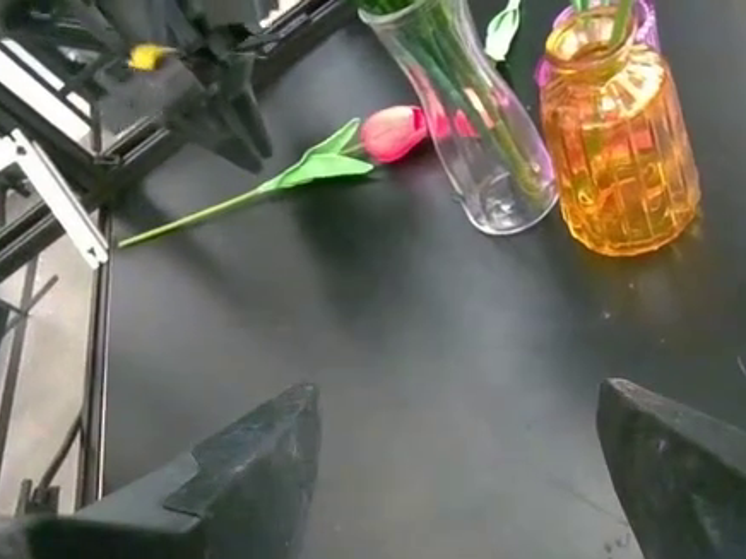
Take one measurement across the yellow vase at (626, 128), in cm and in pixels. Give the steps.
Physical size ≈ 5.7 cm
Edge pixels: (549, 148), (682, 115)
Size in the image = sqrt((682 - 549)^2 + (148 - 115)^2) = 137 px
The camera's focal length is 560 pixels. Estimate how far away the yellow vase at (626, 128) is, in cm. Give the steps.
Distance from the camera = focal length * physical size / size in the image = 560 * 5.7 / 137 = 23.3 cm
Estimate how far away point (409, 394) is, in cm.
30.2
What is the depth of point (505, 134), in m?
0.288
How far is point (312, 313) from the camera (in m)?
0.369
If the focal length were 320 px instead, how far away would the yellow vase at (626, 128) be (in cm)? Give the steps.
Distance from the camera = focal length * physical size / size in the image = 320 * 5.7 / 137 = 13.3 cm
